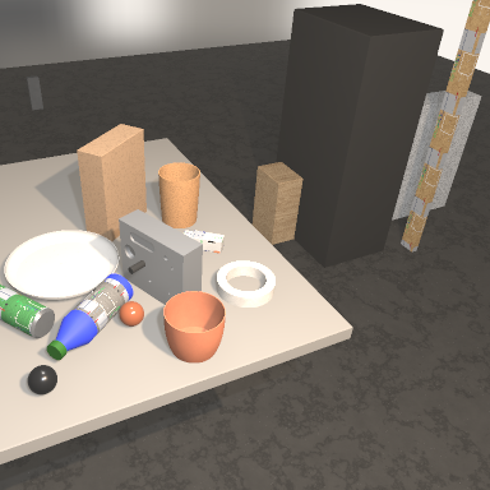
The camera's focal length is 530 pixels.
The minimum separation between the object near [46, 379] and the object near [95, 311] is 2.4 cm.
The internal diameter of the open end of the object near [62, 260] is 21.2 cm.
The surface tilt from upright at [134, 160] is 0°.
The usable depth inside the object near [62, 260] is 1.8 cm.
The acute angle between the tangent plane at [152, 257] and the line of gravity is 2°.
